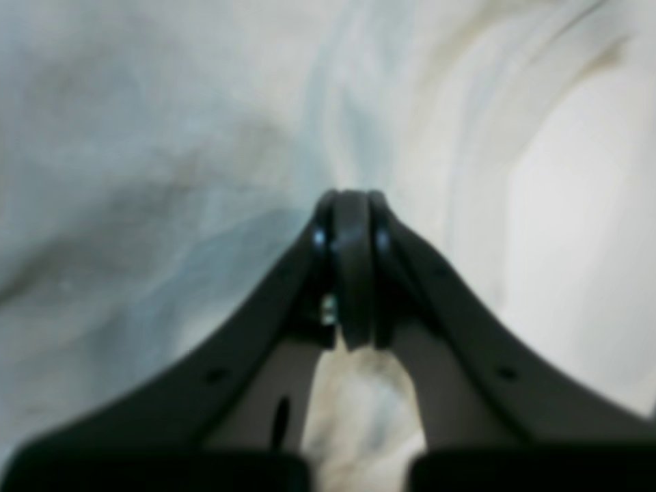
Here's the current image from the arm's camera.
Is the spot at x=449, y=120 nearer the camera than the spot at x=117, y=37 is? -> no
which is nearer, the spot at x=357, y=105 or the spot at x=423, y=348 -> spot at x=423, y=348
Distance between the spot at x=357, y=105 and the spot at x=117, y=37 please
I need it in centimetres. Roughly is fine. Digits only. -> 7
Could you estimate how far the spot at x=617, y=201 is from the camera, in centimetres? Roughly is fine. Digits only. -> 16
need distance the spot at x=617, y=201 to the spot at x=162, y=387
I need it in centimetres. Roughly is fine. Digits only. -> 20
Let me know the depth of the spot at x=586, y=165. I need it in centimetres. Roughly is fine. Digits only. -> 16
